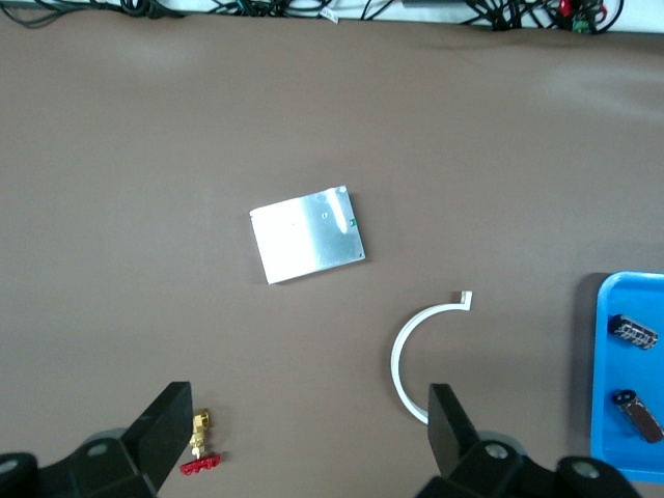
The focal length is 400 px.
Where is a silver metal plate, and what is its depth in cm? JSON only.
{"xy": [308, 234], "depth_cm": 52.2}
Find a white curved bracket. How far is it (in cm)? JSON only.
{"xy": [395, 359], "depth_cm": 52.5}
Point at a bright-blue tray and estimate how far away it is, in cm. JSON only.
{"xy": [600, 374], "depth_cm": 50.8}
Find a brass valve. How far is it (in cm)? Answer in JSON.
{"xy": [199, 446], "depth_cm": 53.1}
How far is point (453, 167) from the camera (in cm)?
55.7
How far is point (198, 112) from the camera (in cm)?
57.1
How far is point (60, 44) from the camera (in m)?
0.582
